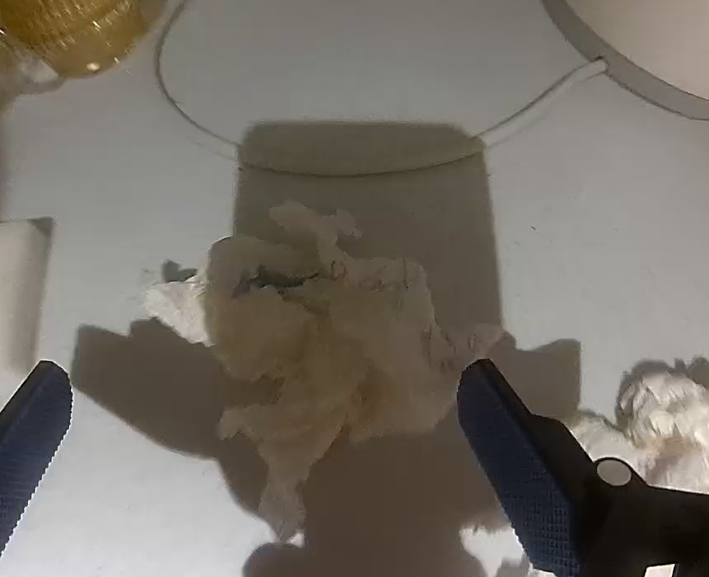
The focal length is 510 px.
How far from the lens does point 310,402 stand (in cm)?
14.3

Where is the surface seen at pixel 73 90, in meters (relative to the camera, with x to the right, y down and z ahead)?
(-0.140, -0.099, 0.214)

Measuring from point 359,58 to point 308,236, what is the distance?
0.107 m

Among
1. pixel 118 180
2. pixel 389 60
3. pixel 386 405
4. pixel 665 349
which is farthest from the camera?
pixel 389 60

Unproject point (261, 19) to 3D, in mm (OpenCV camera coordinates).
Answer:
(-44, -137, 230)

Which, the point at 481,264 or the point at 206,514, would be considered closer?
the point at 206,514

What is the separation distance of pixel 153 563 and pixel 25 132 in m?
0.208

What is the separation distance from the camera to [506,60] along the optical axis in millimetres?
220

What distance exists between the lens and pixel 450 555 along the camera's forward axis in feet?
0.486

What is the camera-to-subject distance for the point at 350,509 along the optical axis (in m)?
0.154

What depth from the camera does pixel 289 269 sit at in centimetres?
15.4

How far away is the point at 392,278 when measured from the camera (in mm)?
149

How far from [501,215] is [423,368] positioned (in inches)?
3.23

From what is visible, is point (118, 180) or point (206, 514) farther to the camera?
point (118, 180)

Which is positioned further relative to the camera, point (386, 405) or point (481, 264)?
point (481, 264)

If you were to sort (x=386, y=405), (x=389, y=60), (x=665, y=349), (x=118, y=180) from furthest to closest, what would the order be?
(x=389, y=60) > (x=118, y=180) > (x=665, y=349) > (x=386, y=405)

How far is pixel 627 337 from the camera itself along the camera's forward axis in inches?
6.85

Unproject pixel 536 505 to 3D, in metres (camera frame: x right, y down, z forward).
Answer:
(0.033, 0.039, 0.081)

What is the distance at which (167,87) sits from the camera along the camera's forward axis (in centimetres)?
21.4

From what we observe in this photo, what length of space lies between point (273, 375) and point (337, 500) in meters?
0.047

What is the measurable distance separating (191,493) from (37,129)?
0.187 meters

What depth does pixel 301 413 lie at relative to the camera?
5.62 inches

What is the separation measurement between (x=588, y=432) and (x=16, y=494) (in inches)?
6.38
